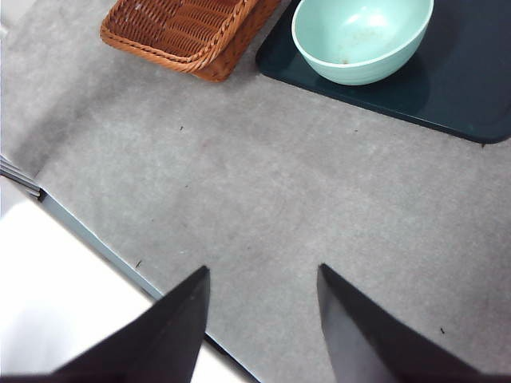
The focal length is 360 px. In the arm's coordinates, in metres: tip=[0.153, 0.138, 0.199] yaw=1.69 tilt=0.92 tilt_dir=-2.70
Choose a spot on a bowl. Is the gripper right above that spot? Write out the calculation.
Bowl: pixel (355, 41)
Where the gripper would land: (352, 334)
Error right in the image: about 0.036 m
Error up in the image: about 0.278 m
Image right, in the arm's axes = (cos(yaw), sin(yaw)) = (cos(1.69), sin(1.69)) = (-0.119, 0.993)
Image up, in the arm's axes = (-sin(yaw), cos(yaw)) = (-0.993, -0.119)
Move = error right * image right + error up * image up = 0.036 * (-0.119, 0.993) + 0.278 * (-0.993, -0.119) = (-0.280, 0.003) m
Goal = tip + move = (0.153, 0.138) + (-0.280, 0.003) = (-0.127, 0.141) m
Length of the move = sqrt((-0.280)^2 + 0.003^2) = 0.280 m
Lined up (within 0.02 m)? 0.280 >= 0.02, so no
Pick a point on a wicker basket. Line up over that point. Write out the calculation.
Wicker basket: pixel (200, 37)
Where the gripper would land: (352, 334)
Error right in the image: about -0.146 m
Error up in the image: about 0.351 m
Image right, in the arm's axes = (cos(yaw), sin(yaw)) = (cos(1.69), sin(1.69)) = (-0.119, 0.993)
Image up, in the arm's axes = (-sin(yaw), cos(yaw)) = (-0.993, -0.119)
Move = error right * image right + error up * image up = -0.146 * (-0.119, 0.993) + 0.351 * (-0.993, -0.119) = (-0.331, -0.187) m
Goal = tip + move = (0.153, 0.138) + (-0.331, -0.187) = (-0.178, -0.049) m
Length of the move = sqrt((-0.331)^2 + (-0.187)^2) = 0.380 m
Lined up already (within 0.02 m)? 0.380 >= 0.02, so no
